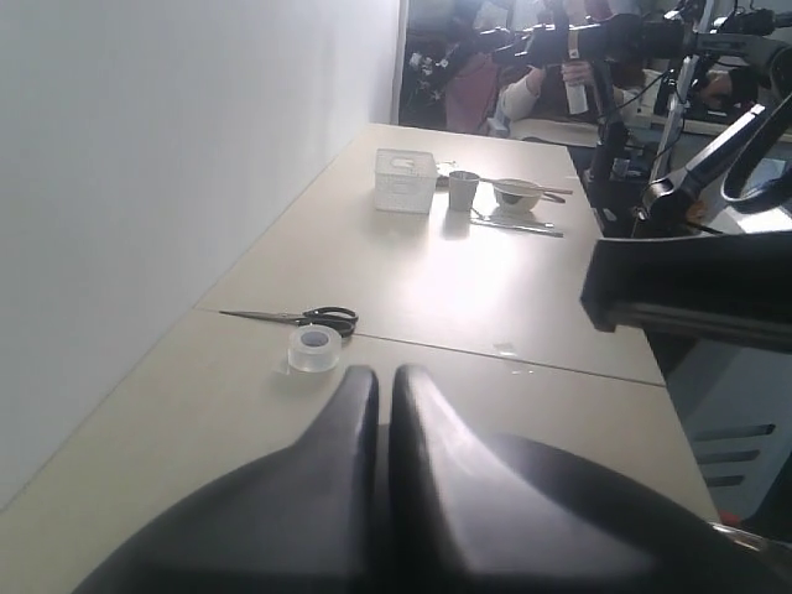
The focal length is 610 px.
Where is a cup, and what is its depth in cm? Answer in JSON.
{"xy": [462, 189], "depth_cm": 129.0}
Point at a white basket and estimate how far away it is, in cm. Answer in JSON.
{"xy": [405, 181], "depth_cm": 125.1}
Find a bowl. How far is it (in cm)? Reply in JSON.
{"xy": [517, 192], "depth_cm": 130.6}
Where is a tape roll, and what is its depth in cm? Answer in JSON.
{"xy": [314, 347], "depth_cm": 77.8}
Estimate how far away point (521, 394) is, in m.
0.757
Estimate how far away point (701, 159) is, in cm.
95.8
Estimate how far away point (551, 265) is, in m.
1.093
